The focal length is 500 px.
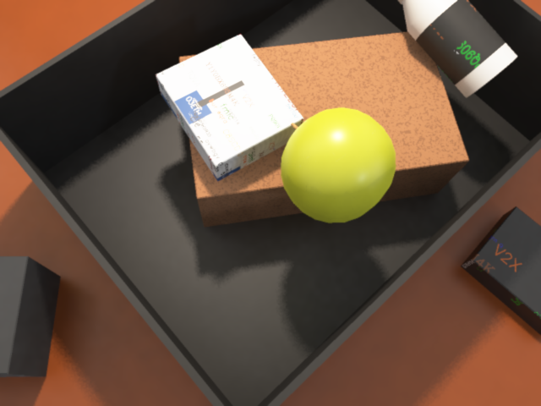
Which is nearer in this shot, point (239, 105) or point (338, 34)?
point (239, 105)

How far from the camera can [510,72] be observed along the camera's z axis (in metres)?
0.47

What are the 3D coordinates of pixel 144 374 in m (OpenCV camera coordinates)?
(-0.105, 0.144, 0.417)

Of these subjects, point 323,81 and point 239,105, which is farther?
point 323,81

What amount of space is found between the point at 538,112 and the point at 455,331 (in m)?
0.23

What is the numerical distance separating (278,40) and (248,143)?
0.21 metres

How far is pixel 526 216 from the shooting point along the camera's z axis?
17.96 inches

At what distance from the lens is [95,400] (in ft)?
1.34

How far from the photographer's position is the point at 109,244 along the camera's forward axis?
1.484 ft

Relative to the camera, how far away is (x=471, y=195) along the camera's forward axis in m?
0.49

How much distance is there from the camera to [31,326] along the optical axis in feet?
1.26

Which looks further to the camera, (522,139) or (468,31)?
(522,139)

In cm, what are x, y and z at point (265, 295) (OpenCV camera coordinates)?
(-0.4, 8.2, 44.3)

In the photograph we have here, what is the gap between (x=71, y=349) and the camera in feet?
1.38

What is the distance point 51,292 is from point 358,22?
41.9cm

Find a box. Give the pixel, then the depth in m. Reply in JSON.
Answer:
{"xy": [229, 106], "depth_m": 0.389}

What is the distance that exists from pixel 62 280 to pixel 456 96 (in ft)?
1.42

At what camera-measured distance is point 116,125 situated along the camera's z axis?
1.625 feet
